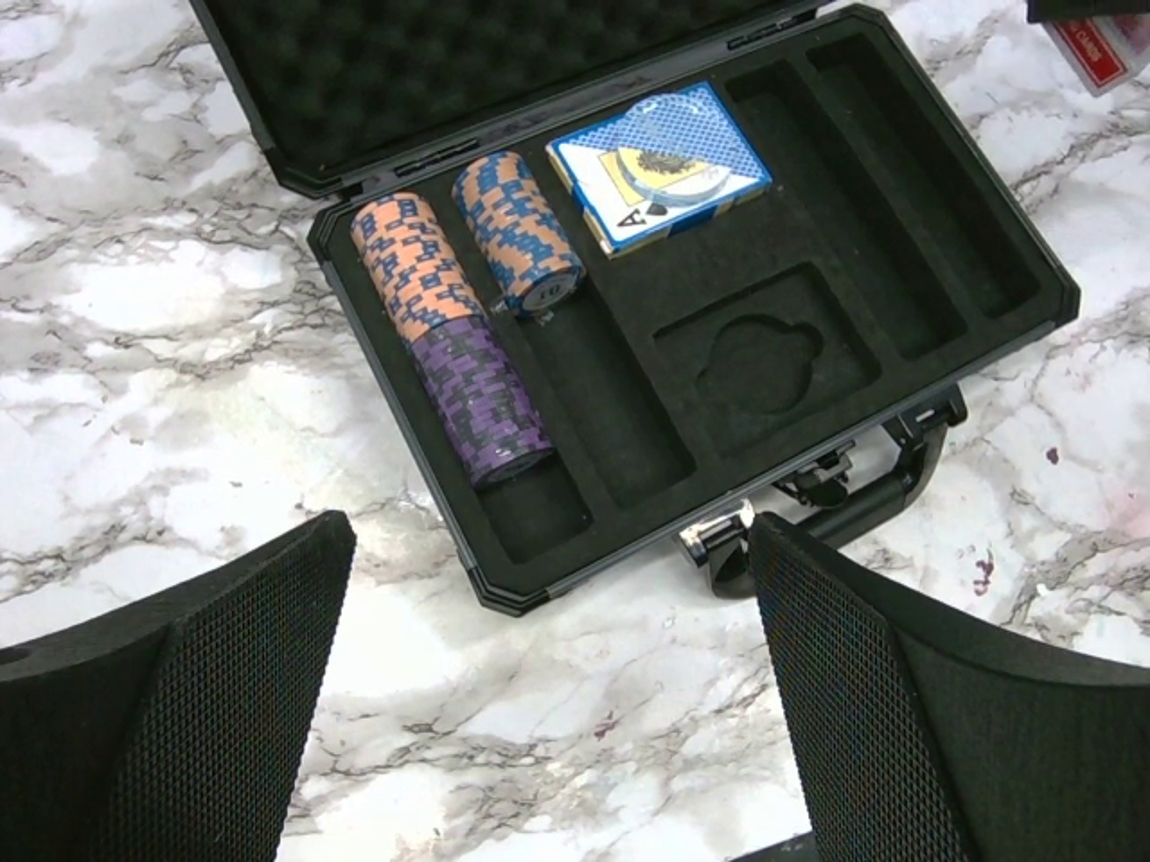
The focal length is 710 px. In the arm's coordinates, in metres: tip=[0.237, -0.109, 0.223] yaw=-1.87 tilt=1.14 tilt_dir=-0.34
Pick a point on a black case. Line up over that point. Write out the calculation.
Black case: pixel (716, 363)
Where the gripper would land: (530, 577)
Gap right in the image: about 0.087 m
Gap up in the image: about 0.103 m
Image right, in the arm's axes = (cos(yaw), sin(yaw)) = (cos(-1.87), sin(-1.87)) = (-0.295, -0.956)
Image up, in the arm's axes = (-sin(yaw), cos(yaw)) = (0.956, -0.295)
Move = gap right * image right + gap up * image up = 0.087 * (-0.295, -0.956) + 0.103 * (0.956, -0.295) = (0.073, -0.114) m
Target = tip + move = (0.237, -0.109) + (0.073, -0.114) = (0.310, -0.223) m
Distance to move = sqrt(0.073^2 + (-0.114)^2) = 0.135 m
Lined up already (within 0.02 m)? 0.135 >= 0.02, so no
